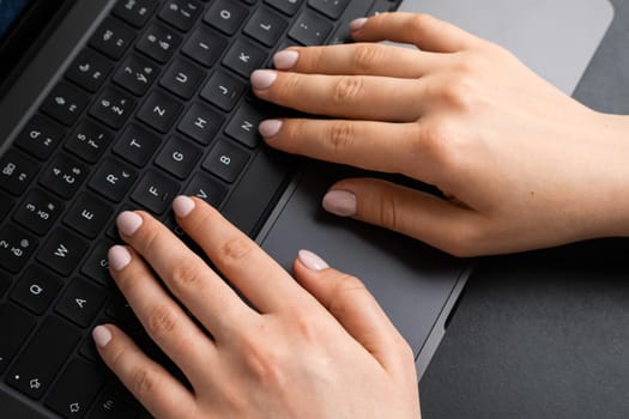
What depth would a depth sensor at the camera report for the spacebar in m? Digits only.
0.498
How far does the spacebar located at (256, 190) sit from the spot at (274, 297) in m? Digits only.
0.054
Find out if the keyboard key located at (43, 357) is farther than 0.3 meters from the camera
Yes
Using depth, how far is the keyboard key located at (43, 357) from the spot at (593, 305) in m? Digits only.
0.247
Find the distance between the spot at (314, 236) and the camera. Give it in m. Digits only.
0.495
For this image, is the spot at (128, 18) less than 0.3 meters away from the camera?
No
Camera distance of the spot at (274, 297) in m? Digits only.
0.469
